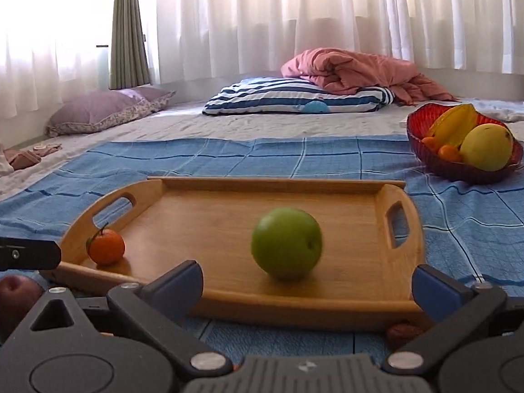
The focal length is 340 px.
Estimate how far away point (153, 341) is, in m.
0.062
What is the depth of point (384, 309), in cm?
20.9
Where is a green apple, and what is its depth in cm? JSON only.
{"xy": [288, 236], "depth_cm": 24.6}
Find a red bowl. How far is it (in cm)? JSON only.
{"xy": [421, 119], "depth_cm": 60.1}
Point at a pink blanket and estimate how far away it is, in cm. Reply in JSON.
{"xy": [336, 70], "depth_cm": 118.7}
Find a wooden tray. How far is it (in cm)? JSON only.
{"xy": [177, 220], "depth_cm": 38.5}
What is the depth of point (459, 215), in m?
0.366
